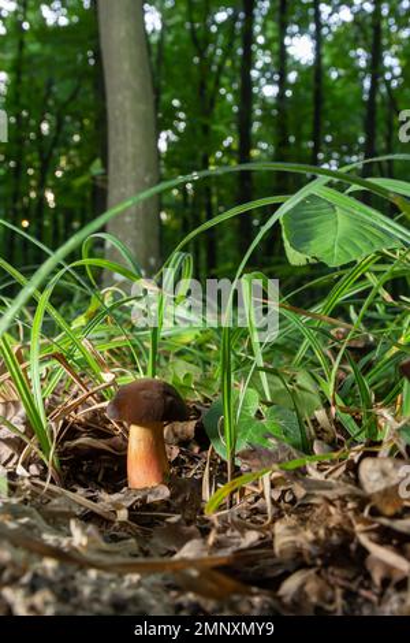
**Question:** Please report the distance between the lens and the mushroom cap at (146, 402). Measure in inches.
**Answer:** 33.6 inches.

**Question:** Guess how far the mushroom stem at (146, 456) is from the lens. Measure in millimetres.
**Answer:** 878 millimetres.

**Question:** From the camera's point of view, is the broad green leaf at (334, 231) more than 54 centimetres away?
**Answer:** Yes.

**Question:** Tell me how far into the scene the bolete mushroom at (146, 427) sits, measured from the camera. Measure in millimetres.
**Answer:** 878 millimetres.

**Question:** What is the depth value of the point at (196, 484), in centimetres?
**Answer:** 87.8 centimetres.

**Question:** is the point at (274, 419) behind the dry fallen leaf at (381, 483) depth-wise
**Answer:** Yes.

